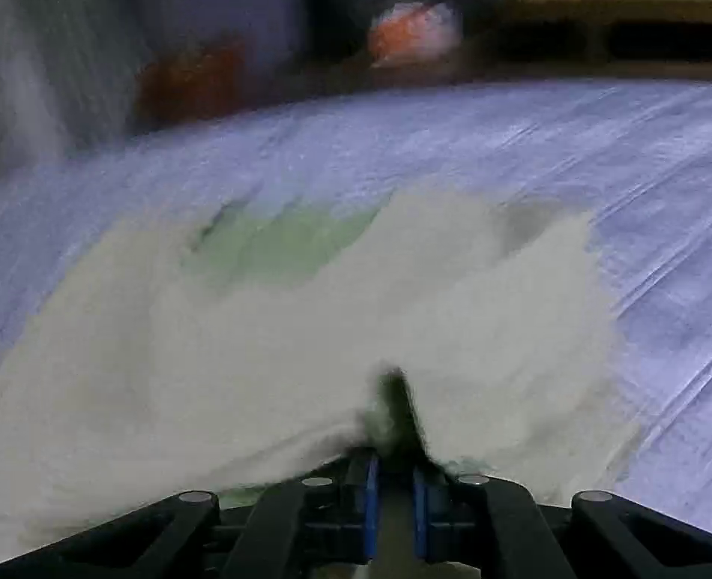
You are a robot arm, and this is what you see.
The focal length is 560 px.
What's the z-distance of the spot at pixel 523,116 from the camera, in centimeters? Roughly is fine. About 37 cm.
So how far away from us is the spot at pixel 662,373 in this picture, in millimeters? About 188 mm.
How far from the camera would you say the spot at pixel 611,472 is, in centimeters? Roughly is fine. About 15 cm.
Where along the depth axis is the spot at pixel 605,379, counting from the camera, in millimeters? About 181 mm.
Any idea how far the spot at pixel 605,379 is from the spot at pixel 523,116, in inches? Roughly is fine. About 10 in.
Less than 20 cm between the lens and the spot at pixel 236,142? Nope.
